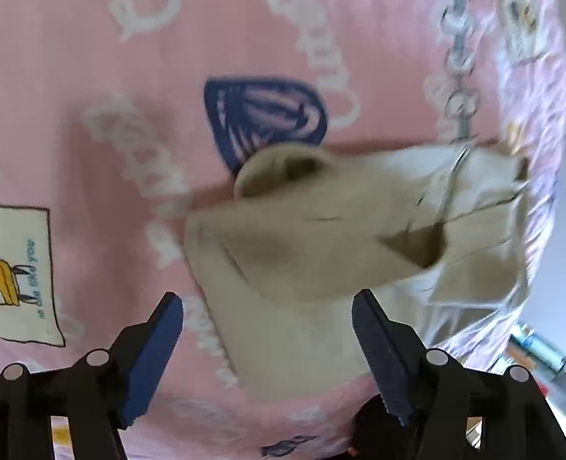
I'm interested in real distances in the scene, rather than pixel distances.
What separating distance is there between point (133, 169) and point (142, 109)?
52 millimetres

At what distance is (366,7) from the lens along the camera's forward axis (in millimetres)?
261

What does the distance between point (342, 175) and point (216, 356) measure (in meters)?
0.250

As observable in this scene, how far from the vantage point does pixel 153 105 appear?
22.5cm

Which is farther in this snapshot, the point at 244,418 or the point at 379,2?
the point at 244,418

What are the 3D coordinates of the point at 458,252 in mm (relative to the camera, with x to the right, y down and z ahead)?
(234, 31, 369)

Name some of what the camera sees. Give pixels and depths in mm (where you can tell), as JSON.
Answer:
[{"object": "pink patterned blanket", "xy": [70, 49], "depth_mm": 177}, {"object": "beige zip-up garment", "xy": [327, 246]}]

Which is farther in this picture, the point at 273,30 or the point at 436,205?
the point at 436,205

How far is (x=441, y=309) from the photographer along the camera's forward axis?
0.402 metres

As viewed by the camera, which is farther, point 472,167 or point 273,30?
point 472,167

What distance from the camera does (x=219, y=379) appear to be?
363 mm

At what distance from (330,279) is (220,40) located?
240mm

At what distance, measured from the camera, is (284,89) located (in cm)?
26.1

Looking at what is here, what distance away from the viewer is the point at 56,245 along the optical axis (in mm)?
231

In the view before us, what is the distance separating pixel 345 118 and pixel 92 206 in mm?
253

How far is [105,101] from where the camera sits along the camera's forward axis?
8.17 inches

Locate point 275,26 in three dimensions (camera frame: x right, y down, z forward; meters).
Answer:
(-0.004, -0.181, 0.236)

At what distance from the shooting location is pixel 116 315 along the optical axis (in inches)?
11.00
